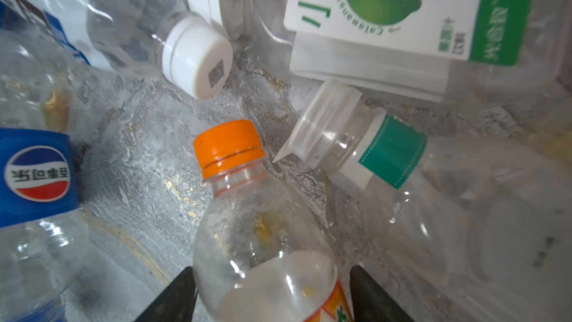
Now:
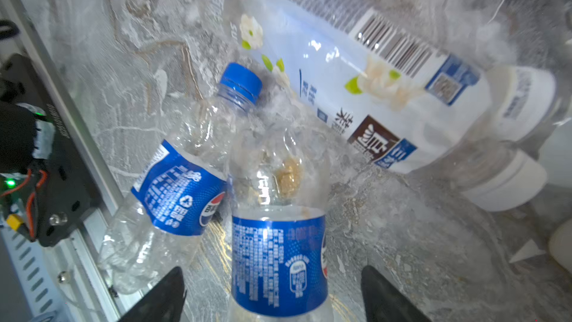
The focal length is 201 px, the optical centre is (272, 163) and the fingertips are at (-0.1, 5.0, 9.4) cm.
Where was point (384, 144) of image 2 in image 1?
[45, 26]
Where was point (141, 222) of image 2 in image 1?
out of view
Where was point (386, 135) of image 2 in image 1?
[36, 12]
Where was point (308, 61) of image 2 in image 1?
out of view
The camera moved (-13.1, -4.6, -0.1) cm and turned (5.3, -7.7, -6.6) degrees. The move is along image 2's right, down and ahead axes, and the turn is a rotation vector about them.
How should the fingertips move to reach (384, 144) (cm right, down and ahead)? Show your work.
In image 1: (45, 26)
Lens distortion: small
Without the rotation = (45, 26) rotated by (-5.3, 7.7, 6.6) degrees = (121, 46)
Disparity in x = 121 - 384 = -263 px
Pixels from centre = 121 - 272 = -151 px
Depth = (focal length * move right - pixels from centre * move ahead) / disparity = (201 * (-13.1) - (-151) * (-0.1)) / (-263) = (-2633.1 - 15.1) / (-263) = -2648.2 / (-263) = 10.1 cm
Right of the camera = (x - centre x) * depth / focal length = (384 - 272) * 10.1 / 201 = 5.6 cm
Down from the camera = (y - centre y) * depth / focal length = (144 - 163) * 10.1 / 201 = -1.0 cm
From the fingertips = (right, down, depth) - fingertips = (5.6, -1.0, 10.1) - (-0.1, 5.0, 9.4) = (5.7, -6.0, 0.7) cm
If I closed now, would that point be between the fingertips? no
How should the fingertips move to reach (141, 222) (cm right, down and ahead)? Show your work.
In image 1: out of view, so can't triangulate
Depth ≈ 12.6 cm
Right of the camera ≈ -8.2 cm
Down from the camera ≈ 3.5 cm
From the fingertips = (right, down, depth) - fingertips = (-8.2, 3.5, 12.6) - (-0.1, 5.0, 9.4) = (-8.1, -1.5, 3.2) cm
If I closed now, would that point be between the fingertips? no
